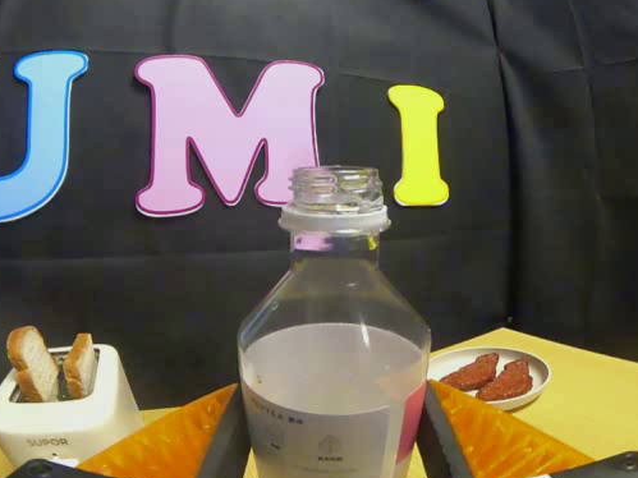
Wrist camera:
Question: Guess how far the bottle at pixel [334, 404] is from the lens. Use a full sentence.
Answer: The z-distance from the camera to the bottle at pixel [334, 404] is 10.6 centimetres.

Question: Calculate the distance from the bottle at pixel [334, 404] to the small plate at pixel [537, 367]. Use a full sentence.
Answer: The vector from the bottle at pixel [334, 404] to the small plate at pixel [537, 367] has a length of 58.0 centimetres.

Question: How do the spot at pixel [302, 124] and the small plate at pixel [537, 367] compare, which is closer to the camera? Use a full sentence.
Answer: Weighing the spot at pixel [302, 124] against the small plate at pixel [537, 367] for camera distance, the nearer is the small plate at pixel [537, 367].

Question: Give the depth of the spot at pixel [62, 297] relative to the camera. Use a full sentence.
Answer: The spot at pixel [62, 297] lies at roughly 53.6 centimetres from the camera.

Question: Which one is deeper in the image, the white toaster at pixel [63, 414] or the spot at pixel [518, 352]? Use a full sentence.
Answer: Between the spot at pixel [518, 352] and the white toaster at pixel [63, 414], the greater distance from the camera belongs to the spot at pixel [518, 352].

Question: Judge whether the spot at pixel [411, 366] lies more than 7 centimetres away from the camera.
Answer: yep

